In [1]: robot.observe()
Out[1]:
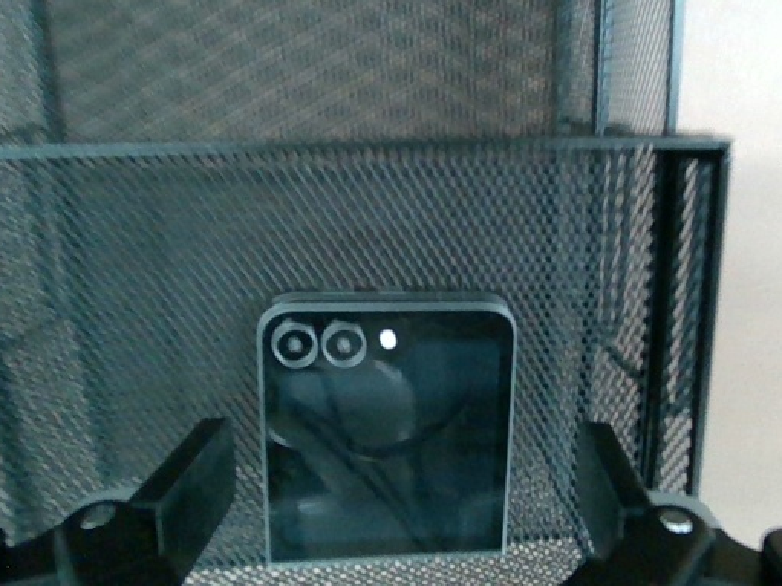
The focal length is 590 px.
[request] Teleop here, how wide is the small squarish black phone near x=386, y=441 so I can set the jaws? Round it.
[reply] 0.07 meters
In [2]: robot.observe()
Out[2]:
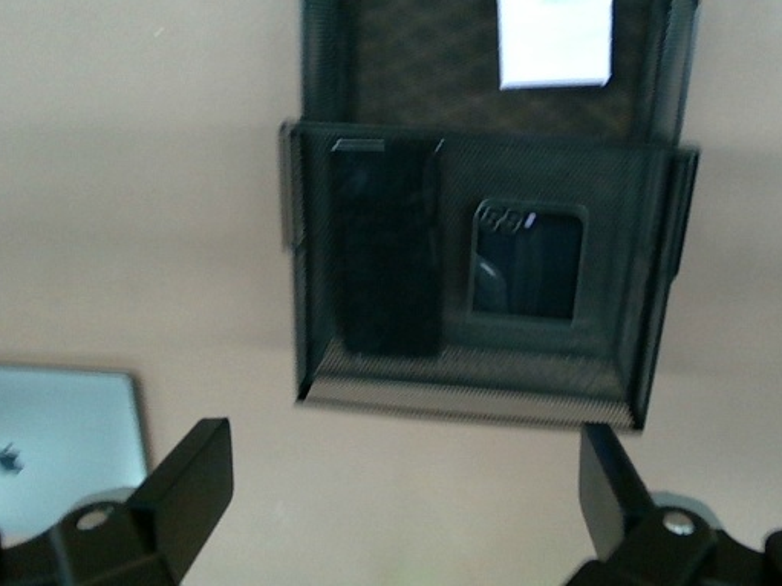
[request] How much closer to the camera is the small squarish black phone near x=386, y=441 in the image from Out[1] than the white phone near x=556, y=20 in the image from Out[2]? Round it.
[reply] 0.23 meters
